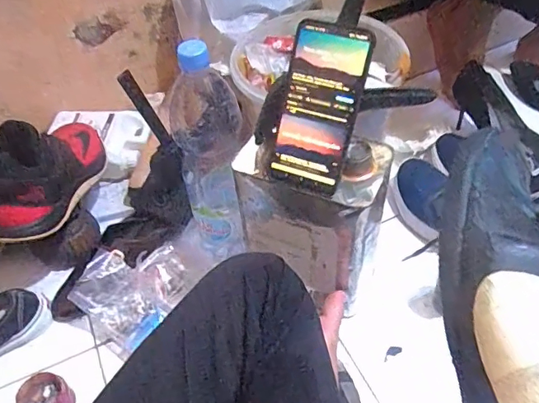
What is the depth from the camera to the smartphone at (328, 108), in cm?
50.6
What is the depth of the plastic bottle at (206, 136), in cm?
64.0
